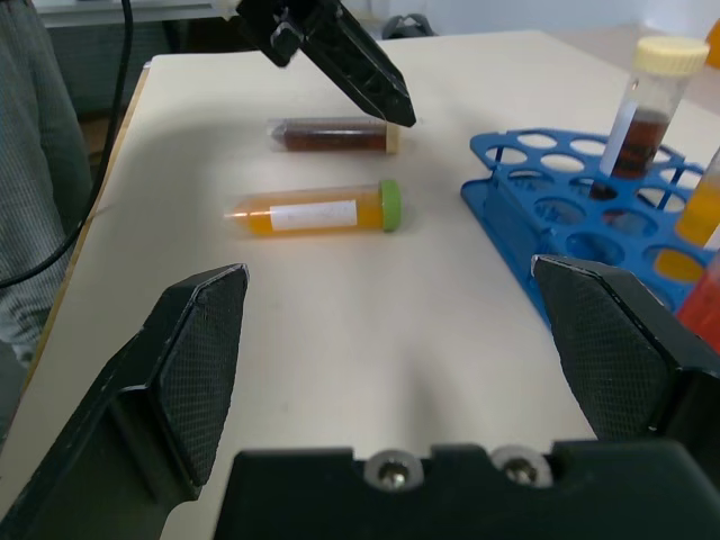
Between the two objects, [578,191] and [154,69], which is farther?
[154,69]

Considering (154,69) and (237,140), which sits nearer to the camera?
(237,140)

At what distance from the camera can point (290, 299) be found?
24.7cm

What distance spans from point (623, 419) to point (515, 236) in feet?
0.661

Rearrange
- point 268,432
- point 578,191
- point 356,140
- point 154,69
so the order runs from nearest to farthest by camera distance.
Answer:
1. point 268,432
2. point 578,191
3. point 356,140
4. point 154,69

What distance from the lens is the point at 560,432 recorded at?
7.39 inches

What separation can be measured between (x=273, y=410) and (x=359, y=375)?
1.67 inches

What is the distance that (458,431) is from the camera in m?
0.188

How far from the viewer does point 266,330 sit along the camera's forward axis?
230mm

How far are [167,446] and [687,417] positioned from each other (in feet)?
0.245

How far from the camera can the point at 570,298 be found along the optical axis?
87 millimetres

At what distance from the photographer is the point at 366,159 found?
369 mm

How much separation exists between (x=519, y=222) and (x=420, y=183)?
0.344 feet

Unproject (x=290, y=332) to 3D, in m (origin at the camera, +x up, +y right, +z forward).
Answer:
(-0.032, -0.033, 0.229)

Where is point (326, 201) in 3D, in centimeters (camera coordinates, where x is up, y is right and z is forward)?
(4.3, -1.7, 28.0)

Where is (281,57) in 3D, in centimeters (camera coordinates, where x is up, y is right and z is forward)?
(11.0, -3.8, 22.8)

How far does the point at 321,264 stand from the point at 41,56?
1.886 ft

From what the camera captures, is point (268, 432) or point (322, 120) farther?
point (322, 120)

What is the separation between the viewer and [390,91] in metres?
0.247

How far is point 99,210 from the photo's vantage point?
1.031ft

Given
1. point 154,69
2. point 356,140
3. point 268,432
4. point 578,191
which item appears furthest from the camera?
point 154,69

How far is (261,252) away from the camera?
27.7cm

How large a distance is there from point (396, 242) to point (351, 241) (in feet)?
0.095
